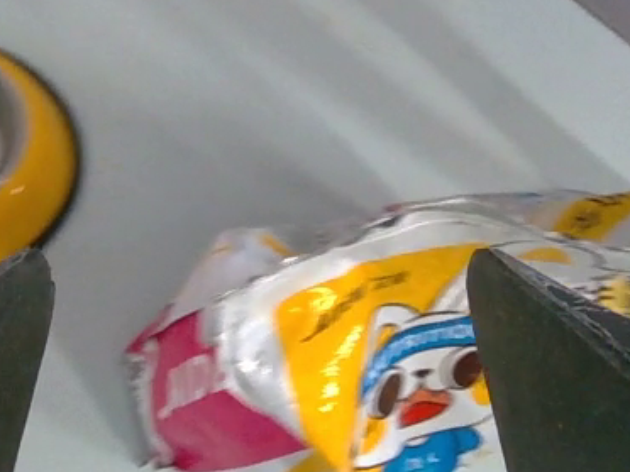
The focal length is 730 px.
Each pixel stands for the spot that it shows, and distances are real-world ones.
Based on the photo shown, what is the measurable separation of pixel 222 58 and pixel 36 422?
0.333 m

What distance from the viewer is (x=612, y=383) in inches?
3.61

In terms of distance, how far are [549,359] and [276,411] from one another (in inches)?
7.81

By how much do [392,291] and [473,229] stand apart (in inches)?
1.78

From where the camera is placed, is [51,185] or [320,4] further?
[320,4]

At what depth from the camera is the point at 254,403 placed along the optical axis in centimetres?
29.3

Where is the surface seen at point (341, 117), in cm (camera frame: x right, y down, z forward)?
(2.2, -10.4, 63.5)

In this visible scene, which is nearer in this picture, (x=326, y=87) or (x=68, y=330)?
(x=68, y=330)

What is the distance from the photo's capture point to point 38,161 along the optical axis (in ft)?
1.630

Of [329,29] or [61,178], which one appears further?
[329,29]

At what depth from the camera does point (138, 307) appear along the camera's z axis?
514mm

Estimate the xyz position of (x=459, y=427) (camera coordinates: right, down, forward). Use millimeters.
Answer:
(75, 99, 396)

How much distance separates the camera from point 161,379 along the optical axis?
426 millimetres

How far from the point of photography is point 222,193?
0.571 metres

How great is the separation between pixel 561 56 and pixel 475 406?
483 mm

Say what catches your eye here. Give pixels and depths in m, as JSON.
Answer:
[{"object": "bag", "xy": [354, 352], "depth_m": 0.313}]

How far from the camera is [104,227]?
531 mm

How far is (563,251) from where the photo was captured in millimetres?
315
